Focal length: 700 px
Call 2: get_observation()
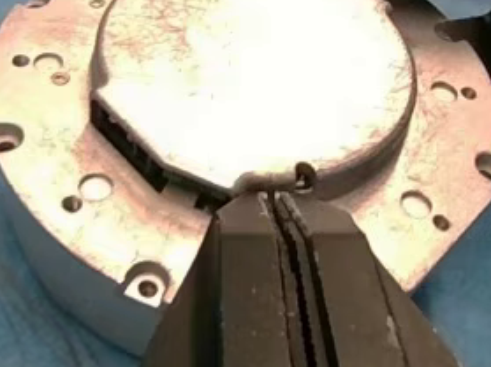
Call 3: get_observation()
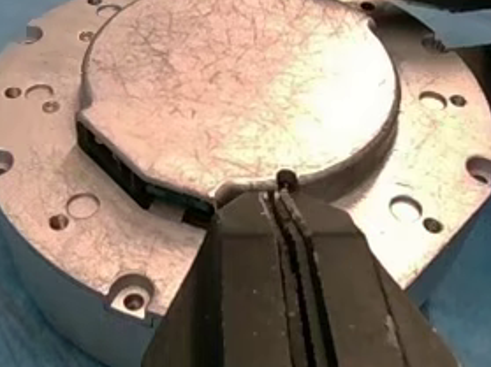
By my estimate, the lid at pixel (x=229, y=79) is 12.4 cm from the camera.
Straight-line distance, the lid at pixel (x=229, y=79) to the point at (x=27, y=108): 3.7 cm.
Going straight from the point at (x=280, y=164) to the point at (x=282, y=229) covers 2.4 cm.
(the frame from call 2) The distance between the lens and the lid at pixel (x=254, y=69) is 12.2 cm.
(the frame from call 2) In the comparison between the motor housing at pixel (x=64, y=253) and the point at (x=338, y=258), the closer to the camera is the point at (x=338, y=258).
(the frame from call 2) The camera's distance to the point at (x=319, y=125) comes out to 11.6 cm.
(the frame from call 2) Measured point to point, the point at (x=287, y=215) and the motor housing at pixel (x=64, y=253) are 3.5 cm apart.
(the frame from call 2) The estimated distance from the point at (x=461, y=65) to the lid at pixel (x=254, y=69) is 4.5 cm.
